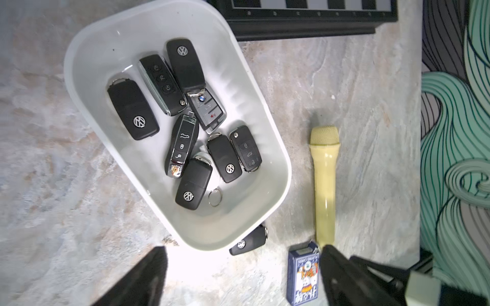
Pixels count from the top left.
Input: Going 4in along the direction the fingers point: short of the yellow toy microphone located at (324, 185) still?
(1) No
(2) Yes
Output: 2
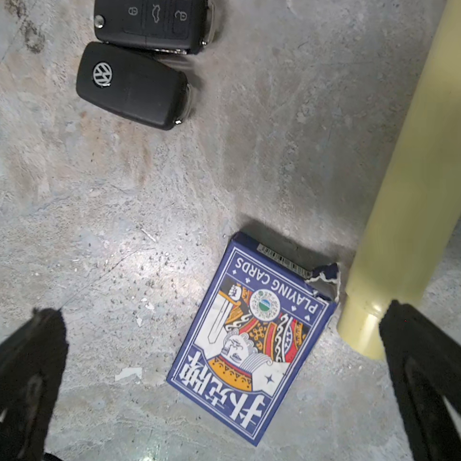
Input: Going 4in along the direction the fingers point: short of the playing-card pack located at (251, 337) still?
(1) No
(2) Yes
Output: 1
